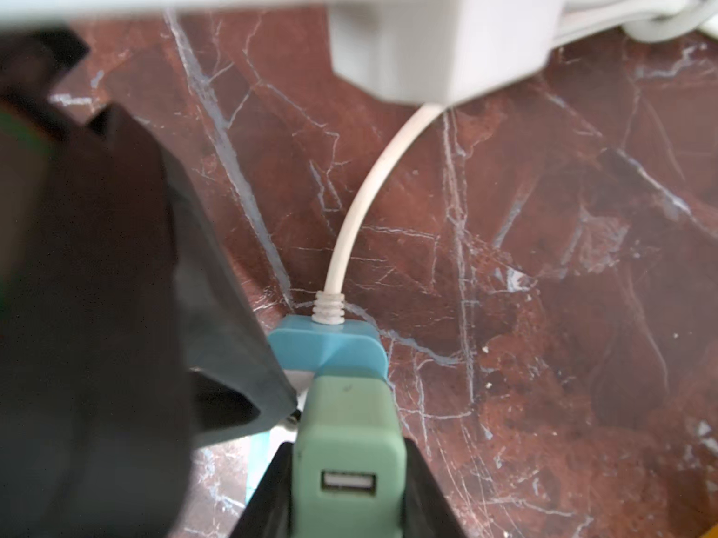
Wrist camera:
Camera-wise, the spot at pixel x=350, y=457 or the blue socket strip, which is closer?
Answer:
the spot at pixel x=350, y=457
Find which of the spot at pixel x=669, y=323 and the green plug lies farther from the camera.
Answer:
the spot at pixel x=669, y=323
